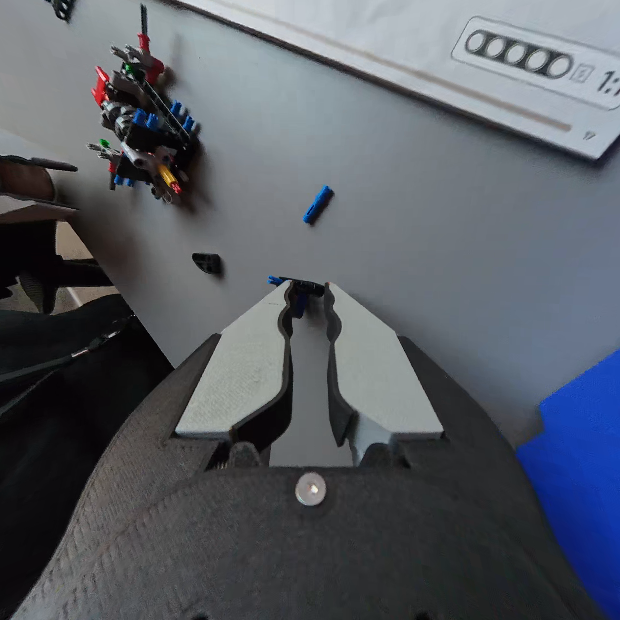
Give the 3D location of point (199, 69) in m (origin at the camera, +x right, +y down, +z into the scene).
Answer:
(-0.075, -0.164, 0.178)

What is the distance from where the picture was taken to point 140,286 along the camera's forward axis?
27.3 centimetres

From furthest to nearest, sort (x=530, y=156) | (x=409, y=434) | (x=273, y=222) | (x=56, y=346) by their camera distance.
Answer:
(x=56, y=346) > (x=273, y=222) > (x=530, y=156) > (x=409, y=434)

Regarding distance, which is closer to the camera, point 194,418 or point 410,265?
point 194,418

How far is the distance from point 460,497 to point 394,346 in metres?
0.047

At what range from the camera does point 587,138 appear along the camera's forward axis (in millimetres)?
96

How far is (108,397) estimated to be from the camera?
0.992 ft

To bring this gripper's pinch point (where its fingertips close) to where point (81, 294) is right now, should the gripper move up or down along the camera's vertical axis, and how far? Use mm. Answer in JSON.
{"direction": "up", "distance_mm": 85}

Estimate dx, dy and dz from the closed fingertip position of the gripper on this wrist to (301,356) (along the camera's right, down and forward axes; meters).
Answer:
(-0.006, 0.048, 0.037)

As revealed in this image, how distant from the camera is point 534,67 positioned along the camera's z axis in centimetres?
9.9

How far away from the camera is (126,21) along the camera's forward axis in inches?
7.85

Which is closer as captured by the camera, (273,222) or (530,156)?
(530,156)

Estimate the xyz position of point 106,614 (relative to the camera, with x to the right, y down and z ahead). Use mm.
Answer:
(-28, 43, 36)

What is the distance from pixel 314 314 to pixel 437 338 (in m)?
0.076

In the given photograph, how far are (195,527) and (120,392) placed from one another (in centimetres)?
34.1

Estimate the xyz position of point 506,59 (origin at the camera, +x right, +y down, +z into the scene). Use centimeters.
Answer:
(7.7, -9.8, 10.2)

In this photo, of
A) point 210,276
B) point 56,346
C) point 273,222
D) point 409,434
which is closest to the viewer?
point 409,434

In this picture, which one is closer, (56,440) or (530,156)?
(530,156)

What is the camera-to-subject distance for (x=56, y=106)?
10.78 inches

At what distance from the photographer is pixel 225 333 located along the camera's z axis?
0.096 metres

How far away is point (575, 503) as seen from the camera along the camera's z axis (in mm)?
70

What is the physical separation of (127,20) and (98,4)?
4.3 cm

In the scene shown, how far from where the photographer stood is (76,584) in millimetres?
40

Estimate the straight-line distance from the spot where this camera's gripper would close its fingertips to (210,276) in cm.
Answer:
10.6

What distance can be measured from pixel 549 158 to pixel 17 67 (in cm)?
51.5

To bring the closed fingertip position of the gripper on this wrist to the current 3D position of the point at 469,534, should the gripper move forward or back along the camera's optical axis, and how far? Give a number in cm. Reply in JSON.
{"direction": "back", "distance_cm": 10.9}

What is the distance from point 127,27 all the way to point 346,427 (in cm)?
31.9
